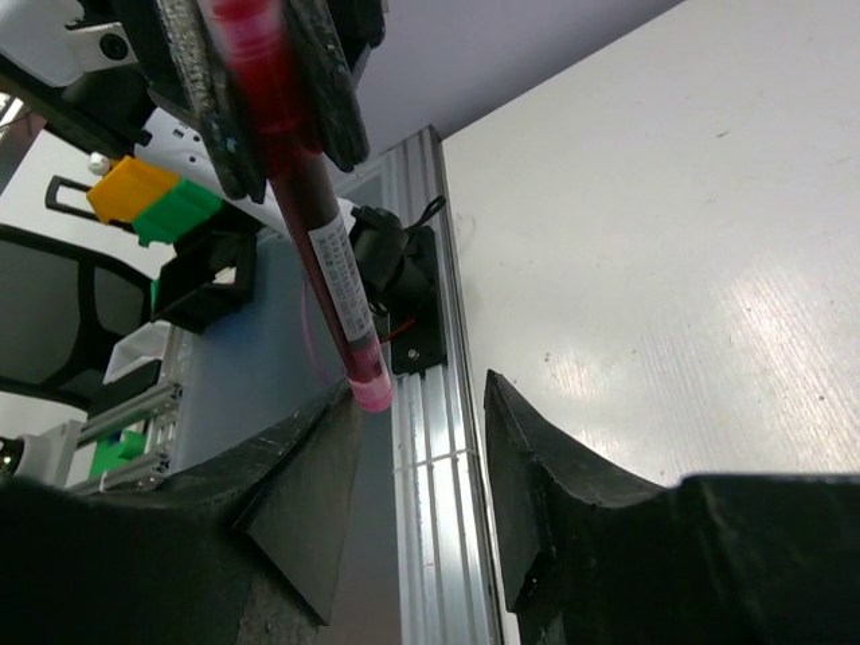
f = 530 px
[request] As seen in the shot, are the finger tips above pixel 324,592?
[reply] yes
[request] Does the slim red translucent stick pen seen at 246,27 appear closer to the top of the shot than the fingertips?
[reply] yes
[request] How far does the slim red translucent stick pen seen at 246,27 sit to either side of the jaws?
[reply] 0.7 in left
